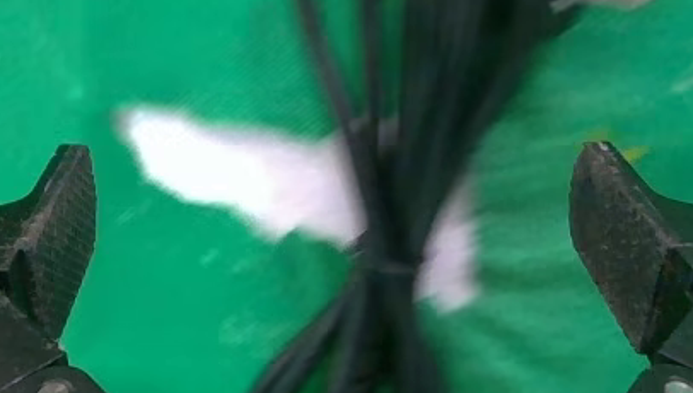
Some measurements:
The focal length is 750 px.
how about the surface at <275, 108>, is it farther than 17 centimetres from the camera
yes
How far is the surface at <528, 146> from where the picture was taken, in centimetres? No need to be exact.
Roughly 23 centimetres.
I'd like to know the distance between the surface at <253, 36> and the surface at <642, 118>. Use centimetres. No need to be exact.
Around 12 centimetres.
Estimate depth: the surface at <149, 335>. Use centimetres. No need to be exact.
Looks like 26 centimetres.
Is the surface at <195, 0> nearer than 10 centimetres to the camera or not?
no
Depth estimate for the surface at <642, 118>, please. Use centimetres. No need to be exact.
22 centimetres from the camera.
I want to know how far the surface at <661, 76> is from the camera. Use centimetres. No need to be exact.
It's 22 centimetres away.
